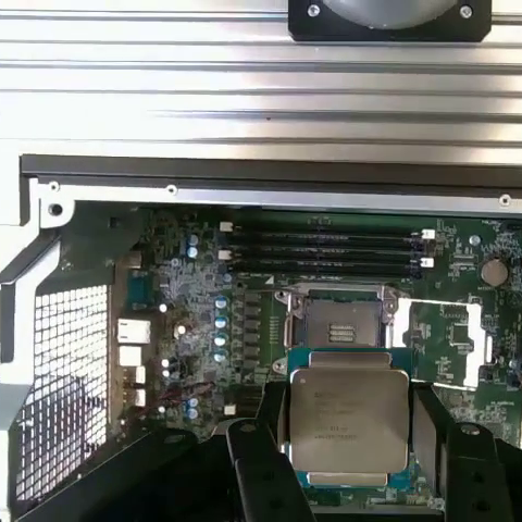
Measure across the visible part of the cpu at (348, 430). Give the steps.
True size ~ 4.8 cm
Edges: (347, 484), (351, 353)
Size in pixels = sqrt((351 - 347)**2 + (484 - 353)**2) = 131 px
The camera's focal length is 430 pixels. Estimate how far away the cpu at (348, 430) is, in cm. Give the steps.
Depth = focal length * true size / size in pixels = 430 * 4.8 / 131 = 15.8 cm
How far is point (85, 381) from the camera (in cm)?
27.0
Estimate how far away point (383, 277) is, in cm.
32.9
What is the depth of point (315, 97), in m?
0.177
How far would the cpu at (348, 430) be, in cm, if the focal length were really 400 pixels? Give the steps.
Depth = focal length * true size / size in pixels = 400 * 4.8 / 131 = 14.7 cm
